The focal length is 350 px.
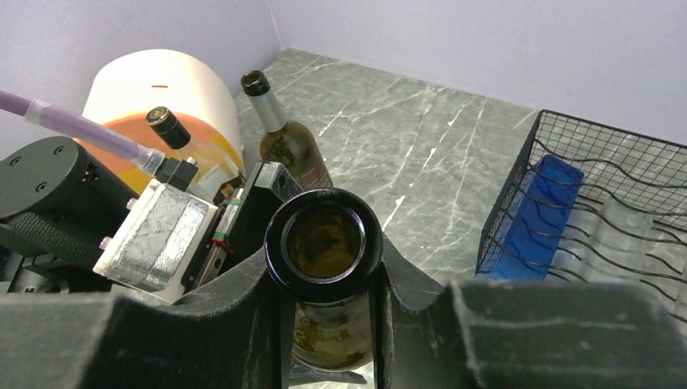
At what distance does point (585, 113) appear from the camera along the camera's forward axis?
1.963 feet

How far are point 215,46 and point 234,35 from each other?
61 millimetres

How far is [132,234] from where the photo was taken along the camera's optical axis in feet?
0.48

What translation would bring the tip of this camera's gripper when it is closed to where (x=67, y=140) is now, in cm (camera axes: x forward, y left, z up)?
(5.2, 15.8, 4.9)

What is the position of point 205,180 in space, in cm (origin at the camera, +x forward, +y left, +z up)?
(45.6, 18.8, 1.6)

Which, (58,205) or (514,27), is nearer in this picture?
(58,205)

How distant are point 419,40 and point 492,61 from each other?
0.15 m

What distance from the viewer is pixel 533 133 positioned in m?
0.46

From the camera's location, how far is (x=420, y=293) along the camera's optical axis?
78 mm

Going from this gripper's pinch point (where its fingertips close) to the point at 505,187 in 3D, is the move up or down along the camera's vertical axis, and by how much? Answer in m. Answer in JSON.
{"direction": "up", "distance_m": 0.025}

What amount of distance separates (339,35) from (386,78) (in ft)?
0.50

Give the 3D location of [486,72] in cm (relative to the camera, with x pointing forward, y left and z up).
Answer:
(65.2, -25.5, 22.4)

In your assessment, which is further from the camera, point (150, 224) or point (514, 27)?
point (514, 27)

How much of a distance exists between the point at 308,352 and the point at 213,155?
364 mm

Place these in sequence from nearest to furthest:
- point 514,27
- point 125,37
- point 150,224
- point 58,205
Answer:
point 150,224 → point 58,205 → point 514,27 → point 125,37

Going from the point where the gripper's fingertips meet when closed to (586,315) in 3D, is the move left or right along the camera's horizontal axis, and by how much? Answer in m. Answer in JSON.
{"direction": "right", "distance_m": 0.028}

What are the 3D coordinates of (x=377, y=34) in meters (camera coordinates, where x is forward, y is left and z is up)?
(0.735, -0.057, 0.332)

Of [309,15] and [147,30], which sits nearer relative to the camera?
[147,30]

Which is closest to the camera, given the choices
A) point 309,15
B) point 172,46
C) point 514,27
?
point 514,27

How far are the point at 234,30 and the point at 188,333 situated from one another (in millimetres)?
902

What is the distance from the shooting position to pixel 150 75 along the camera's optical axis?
0.51m

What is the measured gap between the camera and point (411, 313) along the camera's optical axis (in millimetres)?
58

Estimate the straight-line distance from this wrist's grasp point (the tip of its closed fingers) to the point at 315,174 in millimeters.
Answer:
330

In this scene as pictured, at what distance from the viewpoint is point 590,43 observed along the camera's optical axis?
51.5 cm

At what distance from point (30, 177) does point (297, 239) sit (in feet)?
0.59

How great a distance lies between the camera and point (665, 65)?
0.48 metres

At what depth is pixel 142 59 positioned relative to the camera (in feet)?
1.77
